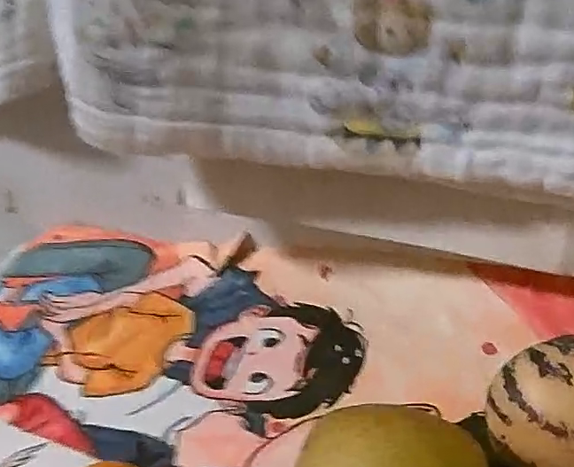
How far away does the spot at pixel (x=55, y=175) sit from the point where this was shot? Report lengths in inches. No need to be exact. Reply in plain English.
The spot at pixel (x=55, y=175) sits about 17 inches away.

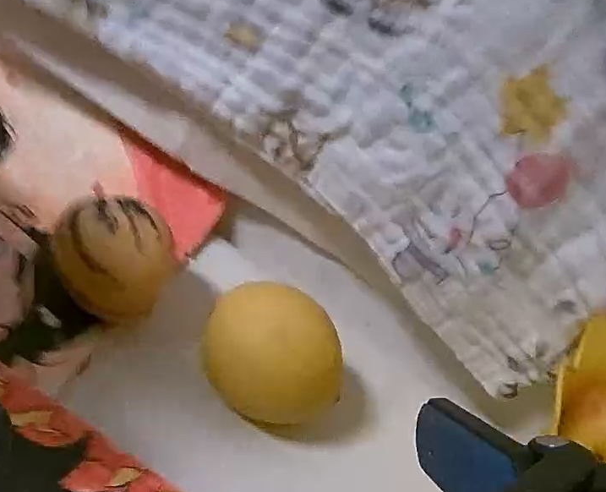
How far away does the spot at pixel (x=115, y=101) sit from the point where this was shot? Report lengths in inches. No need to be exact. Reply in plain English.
The spot at pixel (x=115, y=101) sits about 12 inches away.

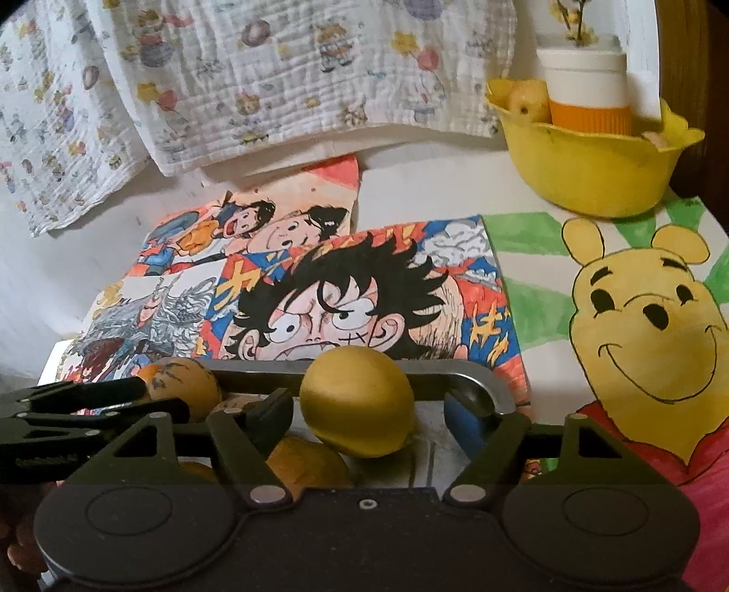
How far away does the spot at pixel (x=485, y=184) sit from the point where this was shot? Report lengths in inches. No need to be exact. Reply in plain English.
The spot at pixel (x=485, y=184) sits about 13 inches away.

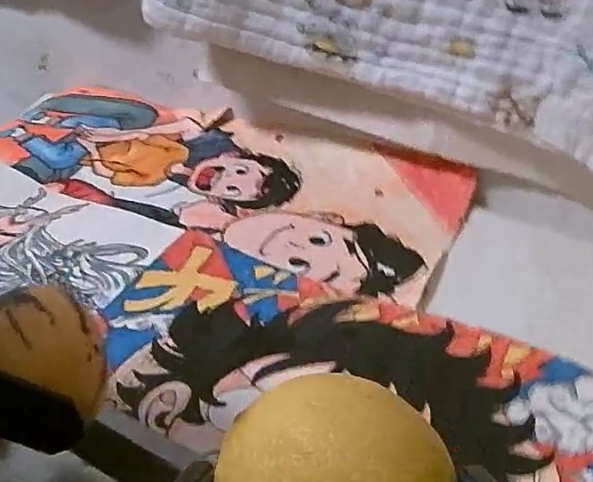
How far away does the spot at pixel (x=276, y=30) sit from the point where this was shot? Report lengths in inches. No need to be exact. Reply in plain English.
The spot at pixel (x=276, y=30) sits about 17 inches away.

